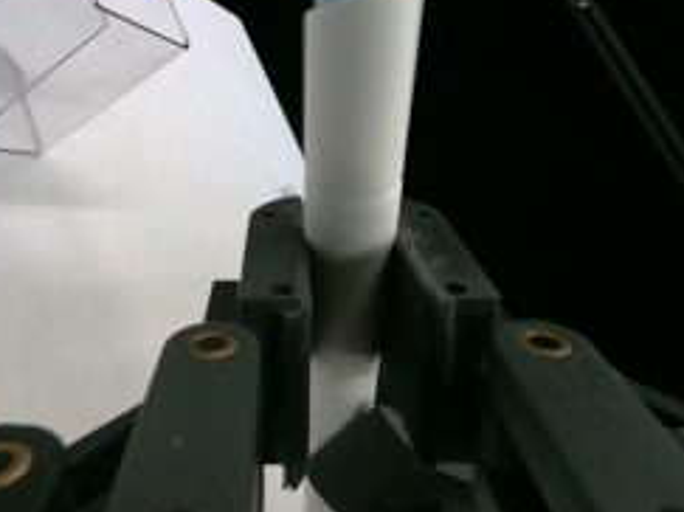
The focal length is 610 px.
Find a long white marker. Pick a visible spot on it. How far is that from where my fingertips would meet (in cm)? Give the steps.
Where the fingertips would meet: at (345, 240), depth ≈ 11.2 cm
Long white marker: at (361, 26), depth ≈ 7.4 cm
Ahead = object depth - fingertip depth = 7.4 - 11.2 = -3.8 cm
Right of the fingertips ≈ -0.2 cm
Down from the fingertips ≈ -2.8 cm
Straight-line distance = √(ahead² + right² + down²) = √((-3.8)² + (-0.2)² + (-2.8)²) = 4.7 cm
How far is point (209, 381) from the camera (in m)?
0.064
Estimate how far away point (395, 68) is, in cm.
7.8
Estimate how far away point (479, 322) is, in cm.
7.6
